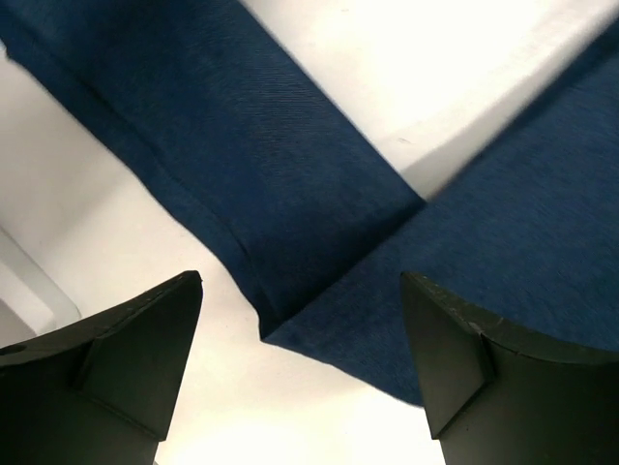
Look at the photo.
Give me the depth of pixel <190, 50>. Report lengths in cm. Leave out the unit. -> 20.6
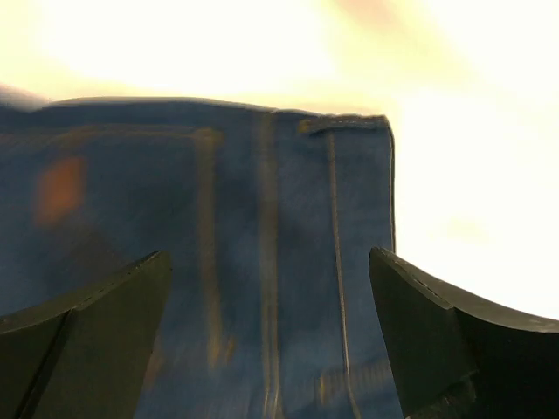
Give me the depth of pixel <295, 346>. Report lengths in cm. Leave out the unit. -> 23.7
